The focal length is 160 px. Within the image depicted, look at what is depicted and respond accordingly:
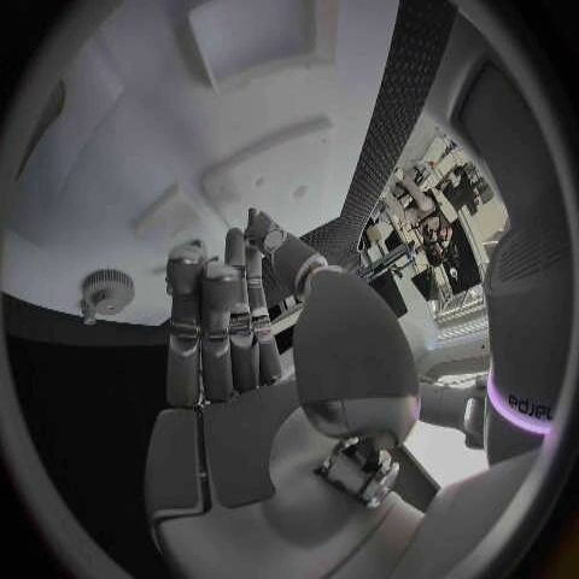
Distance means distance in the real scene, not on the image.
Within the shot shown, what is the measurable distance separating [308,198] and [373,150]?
0.100m

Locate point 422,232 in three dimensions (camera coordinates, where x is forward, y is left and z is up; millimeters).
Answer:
(1928, -2128, 701)

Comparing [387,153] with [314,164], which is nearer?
[314,164]

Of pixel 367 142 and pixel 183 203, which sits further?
pixel 367 142

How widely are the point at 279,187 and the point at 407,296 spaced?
3885 mm

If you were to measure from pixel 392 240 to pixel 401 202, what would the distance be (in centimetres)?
124.0

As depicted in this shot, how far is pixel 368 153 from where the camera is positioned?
15.9cm

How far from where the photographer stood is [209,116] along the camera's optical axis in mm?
69

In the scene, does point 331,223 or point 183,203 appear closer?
point 183,203

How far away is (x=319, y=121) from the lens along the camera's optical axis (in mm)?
100

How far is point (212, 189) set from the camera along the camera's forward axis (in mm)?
112

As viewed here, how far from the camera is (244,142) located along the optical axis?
0.311 ft

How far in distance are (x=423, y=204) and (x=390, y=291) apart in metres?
1.451

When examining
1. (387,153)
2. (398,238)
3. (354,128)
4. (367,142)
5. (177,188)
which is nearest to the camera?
(177,188)

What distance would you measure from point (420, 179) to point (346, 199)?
2482 mm

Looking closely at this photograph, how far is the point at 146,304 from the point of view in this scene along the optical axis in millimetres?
184

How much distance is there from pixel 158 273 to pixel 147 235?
0.056 meters

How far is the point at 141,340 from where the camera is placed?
0.271m

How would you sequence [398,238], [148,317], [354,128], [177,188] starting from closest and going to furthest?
[177,188], [354,128], [148,317], [398,238]

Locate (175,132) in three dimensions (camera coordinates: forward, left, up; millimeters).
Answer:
(65, 64, 73)

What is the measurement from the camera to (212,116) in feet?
0.229

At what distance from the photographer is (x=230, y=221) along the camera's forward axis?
15.2cm

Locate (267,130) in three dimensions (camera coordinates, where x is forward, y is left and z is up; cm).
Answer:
(9.4, 1.3, 8.9)
